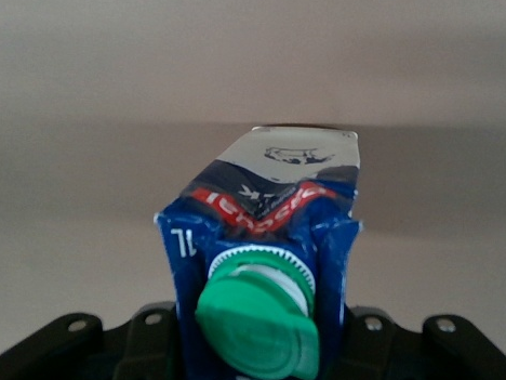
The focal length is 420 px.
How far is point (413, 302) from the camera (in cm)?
34.2
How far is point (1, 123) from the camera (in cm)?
32.4
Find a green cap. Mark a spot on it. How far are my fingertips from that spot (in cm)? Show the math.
Where the fingertips would meet: pixel (267, 287), depth: about 16.4 cm
Green cap: pixel (254, 311), depth: about 10.7 cm
Ahead = object depth - fingertip depth = 10.7 - 16.4 = -5.7 cm
Right of the fingertips: about 0.0 cm
Down from the fingertips: about -1.4 cm
Distance = sqrt(ahead^2 + right^2 + down^2) = sqrt((-5.7)^2 + 0.0^2 + (-1.4)^2) = 5.9 cm
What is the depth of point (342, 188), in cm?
19.3
